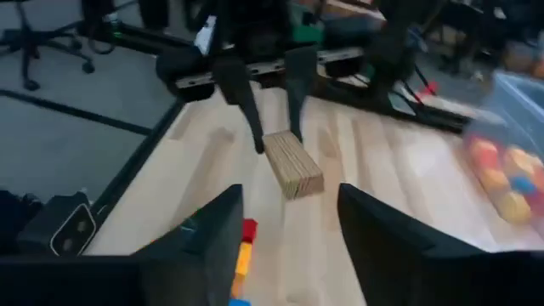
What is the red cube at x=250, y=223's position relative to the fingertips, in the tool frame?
3 cm left, then 11 cm down, then 15 cm forward
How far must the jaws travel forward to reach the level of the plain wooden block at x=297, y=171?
approx. 6 cm
